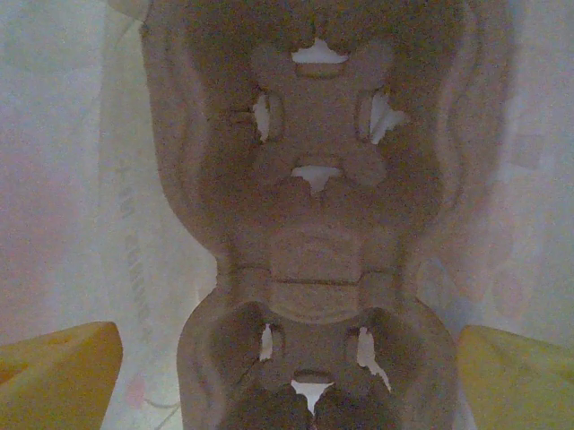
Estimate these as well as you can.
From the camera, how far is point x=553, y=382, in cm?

6.4 centimeters

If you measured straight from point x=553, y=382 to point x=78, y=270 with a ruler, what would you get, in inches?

8.6 inches

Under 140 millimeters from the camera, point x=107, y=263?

No

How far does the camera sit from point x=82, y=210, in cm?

19.0 centimeters

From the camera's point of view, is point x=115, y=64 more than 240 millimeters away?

No

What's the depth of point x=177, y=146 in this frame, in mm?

93 millimeters

